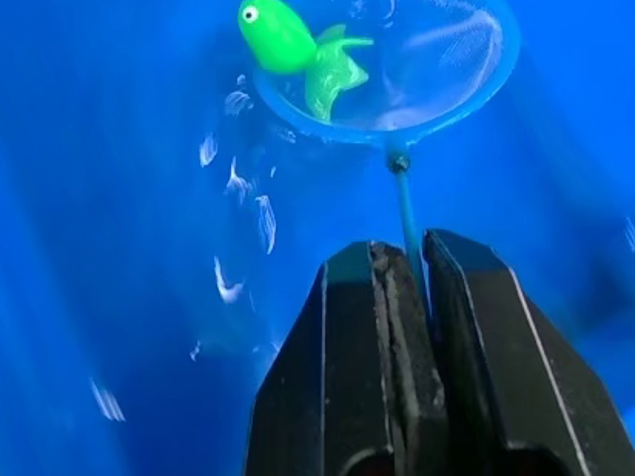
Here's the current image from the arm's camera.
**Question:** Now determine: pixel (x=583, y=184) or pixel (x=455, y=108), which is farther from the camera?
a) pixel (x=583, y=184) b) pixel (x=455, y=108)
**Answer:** a) pixel (x=583, y=184)

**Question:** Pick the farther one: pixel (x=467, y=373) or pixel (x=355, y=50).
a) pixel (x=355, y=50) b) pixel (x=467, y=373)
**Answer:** a) pixel (x=355, y=50)

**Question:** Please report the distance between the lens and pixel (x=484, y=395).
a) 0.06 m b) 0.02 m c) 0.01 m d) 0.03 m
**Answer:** a) 0.06 m

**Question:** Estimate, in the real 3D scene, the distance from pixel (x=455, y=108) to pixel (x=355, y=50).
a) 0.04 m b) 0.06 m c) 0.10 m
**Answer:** a) 0.04 m

